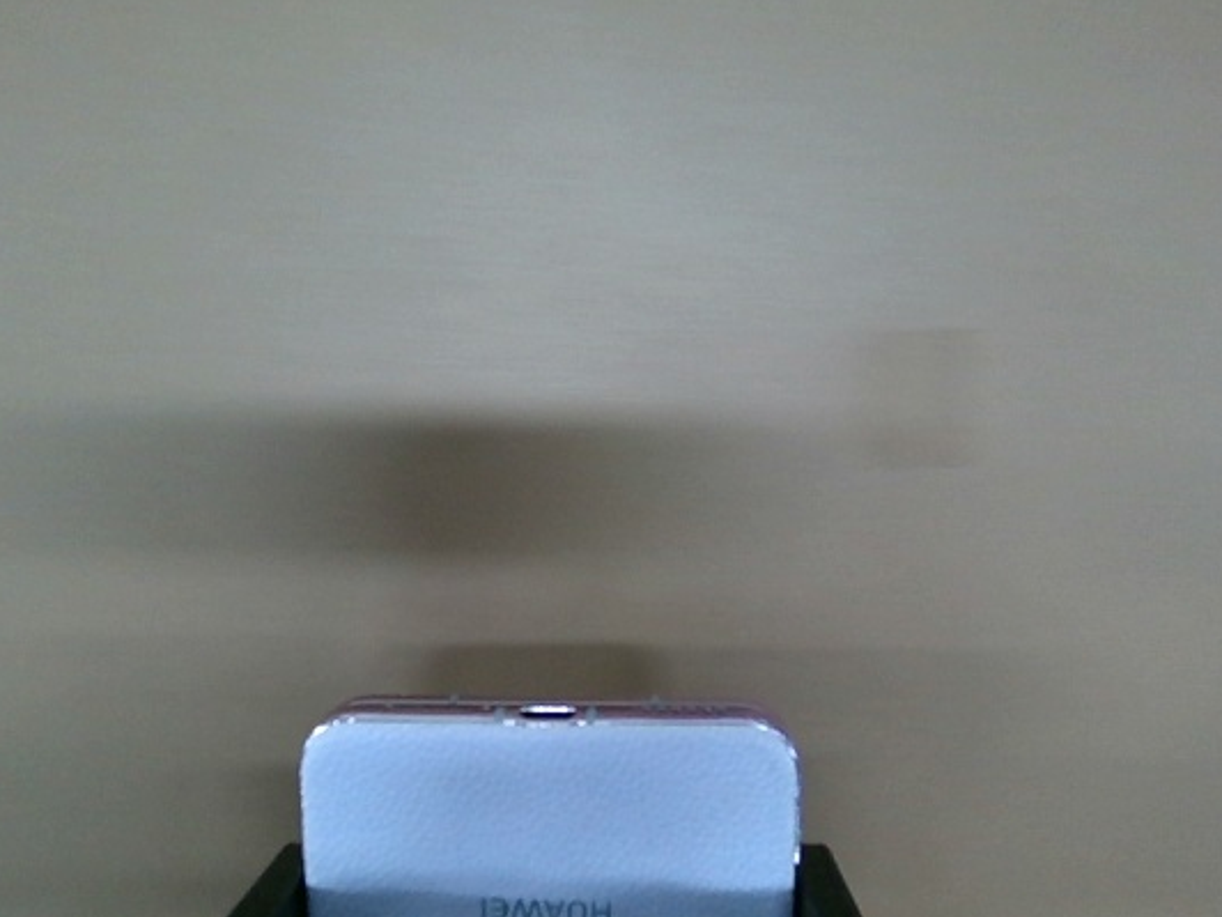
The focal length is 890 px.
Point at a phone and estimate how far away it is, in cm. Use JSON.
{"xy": [550, 883], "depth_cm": 12.9}
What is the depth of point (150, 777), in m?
0.194
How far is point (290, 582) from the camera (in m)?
0.189
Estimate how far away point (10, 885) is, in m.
0.196
